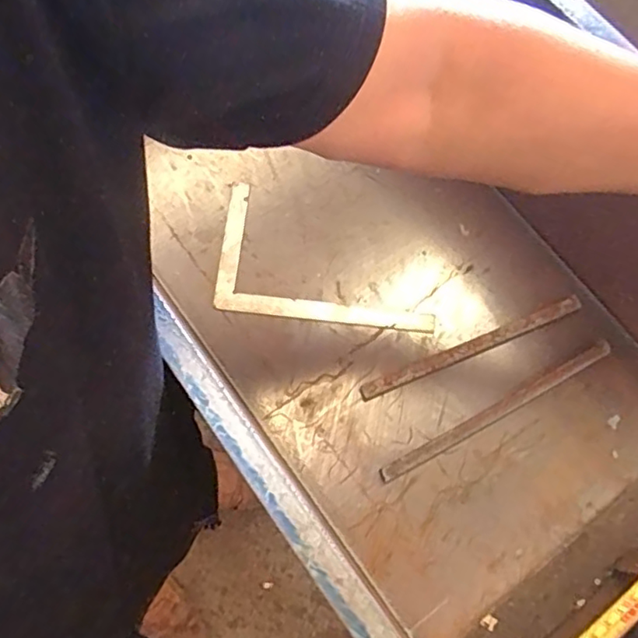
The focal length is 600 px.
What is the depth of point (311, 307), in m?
0.637
